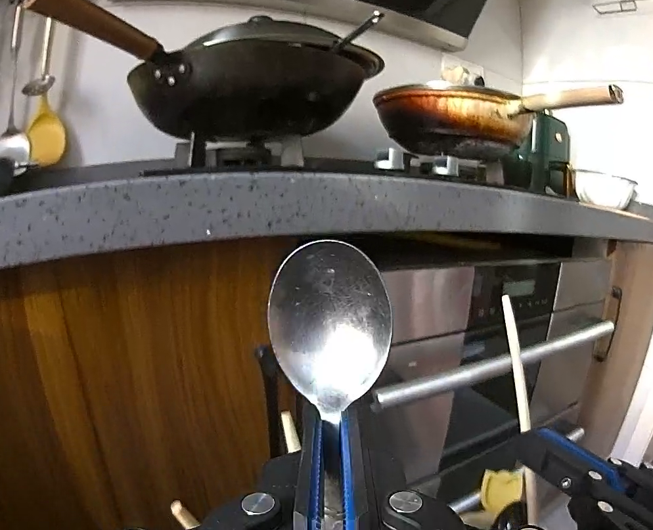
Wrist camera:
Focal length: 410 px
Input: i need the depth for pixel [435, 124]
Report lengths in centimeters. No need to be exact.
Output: 65cm
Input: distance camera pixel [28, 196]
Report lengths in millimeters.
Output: 197mm
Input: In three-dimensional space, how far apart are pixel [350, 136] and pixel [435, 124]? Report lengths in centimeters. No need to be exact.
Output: 34cm
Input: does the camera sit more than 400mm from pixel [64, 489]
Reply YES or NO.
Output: NO
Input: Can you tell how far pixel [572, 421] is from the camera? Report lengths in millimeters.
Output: 644mm
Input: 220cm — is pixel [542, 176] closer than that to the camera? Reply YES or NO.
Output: YES
